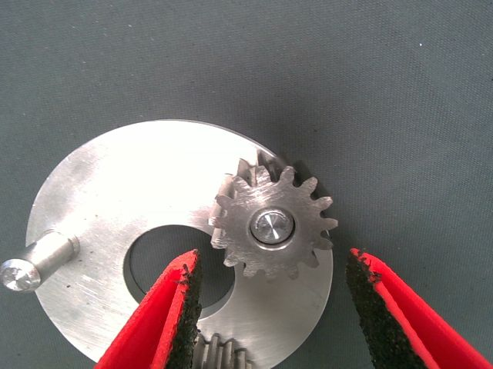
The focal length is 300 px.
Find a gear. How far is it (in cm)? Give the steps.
Position in the image: (270, 262)
Endpoints: (212, 215), (333, 227)
Apparent span = sqrt((333 - 212)^2 + (227 - 215)^2) = 122 px
True span ≈ 3.8 cm
Depth = focal length * true span / apparent span = 300 * 3.8 / 122 = 9.3 cm
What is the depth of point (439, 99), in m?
0.12
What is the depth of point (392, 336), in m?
0.07
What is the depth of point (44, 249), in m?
0.12
